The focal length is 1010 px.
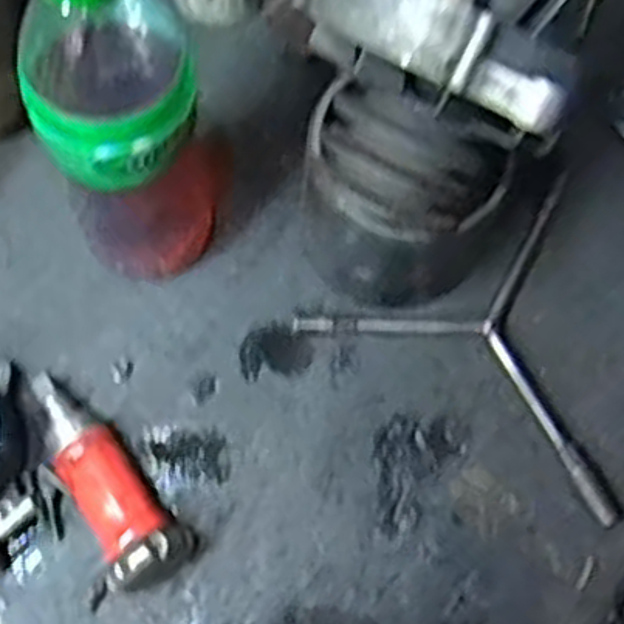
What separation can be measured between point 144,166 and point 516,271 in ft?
0.85

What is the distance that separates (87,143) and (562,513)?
340mm

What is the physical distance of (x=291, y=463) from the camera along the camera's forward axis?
59.5 centimetres

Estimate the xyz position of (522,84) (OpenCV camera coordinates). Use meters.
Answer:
(0.083, -0.090, 0.403)

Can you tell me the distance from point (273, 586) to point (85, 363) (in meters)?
0.17

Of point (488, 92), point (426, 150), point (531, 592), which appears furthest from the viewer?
point (531, 592)

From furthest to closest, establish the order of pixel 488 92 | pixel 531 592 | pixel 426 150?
pixel 531 592, pixel 426 150, pixel 488 92

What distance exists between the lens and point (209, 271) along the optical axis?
0.63m

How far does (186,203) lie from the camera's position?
0.62m

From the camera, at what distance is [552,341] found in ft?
2.04

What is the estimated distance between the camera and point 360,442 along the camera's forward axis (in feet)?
1.97

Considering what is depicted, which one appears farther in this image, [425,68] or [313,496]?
[313,496]

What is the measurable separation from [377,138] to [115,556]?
0.26 m

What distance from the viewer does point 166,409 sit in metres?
0.60

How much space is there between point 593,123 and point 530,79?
0.26 m

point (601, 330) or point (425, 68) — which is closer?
point (425, 68)

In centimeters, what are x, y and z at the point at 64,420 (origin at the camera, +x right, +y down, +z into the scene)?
(-14.2, 6.2, 57.2)

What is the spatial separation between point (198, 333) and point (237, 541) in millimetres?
127

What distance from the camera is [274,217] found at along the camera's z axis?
64.4 centimetres

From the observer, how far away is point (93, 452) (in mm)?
552

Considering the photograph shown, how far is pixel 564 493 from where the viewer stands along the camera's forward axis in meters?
0.59

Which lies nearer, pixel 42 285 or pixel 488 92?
pixel 488 92

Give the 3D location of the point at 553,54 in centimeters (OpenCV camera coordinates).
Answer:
(9.8, -10.5, 41.8)
